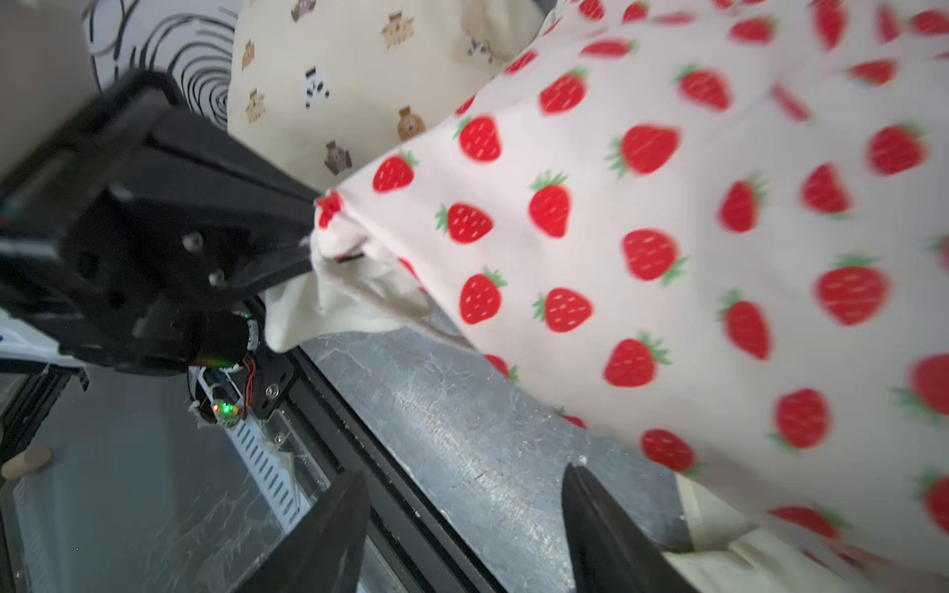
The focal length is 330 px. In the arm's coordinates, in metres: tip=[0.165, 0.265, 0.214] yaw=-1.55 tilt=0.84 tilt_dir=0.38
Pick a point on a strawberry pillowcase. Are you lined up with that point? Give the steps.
Strawberry pillowcase: at (667, 219)
Spot straight below the gripper: (555, 435)
Error right in the image ≈ 0.064 m
Error up in the image ≈ 0.076 m
Image right, in the arm's axes = (cos(yaw), sin(yaw)) = (cos(-1.55), sin(-1.55)) = (0.021, -1.000)
Image up, in the arm's axes = (-sin(yaw), cos(yaw)) = (1.000, 0.021)
Move = error right × image right + error up × image up = 0.064 × (0.021, -1.000) + 0.076 × (1.000, 0.021) = (0.077, -0.062) m
Target = tip + move = (0.165, 0.265) + (0.077, -0.062) = (0.242, 0.203) m
Length of the move = √(0.077² + (-0.062)²) = 0.099 m
Lined up (within 0.02 m)? 0.099 ≥ 0.02, so no
